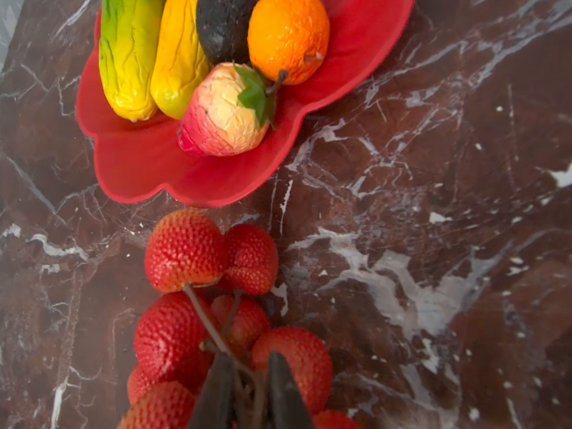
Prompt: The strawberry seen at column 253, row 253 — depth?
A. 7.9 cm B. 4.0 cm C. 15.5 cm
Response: C.

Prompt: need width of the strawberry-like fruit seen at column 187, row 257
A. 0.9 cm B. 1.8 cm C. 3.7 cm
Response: C.

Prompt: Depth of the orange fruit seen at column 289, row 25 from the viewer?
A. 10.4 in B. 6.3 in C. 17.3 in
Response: B.

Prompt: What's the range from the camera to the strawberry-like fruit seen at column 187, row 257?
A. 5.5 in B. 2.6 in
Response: A.

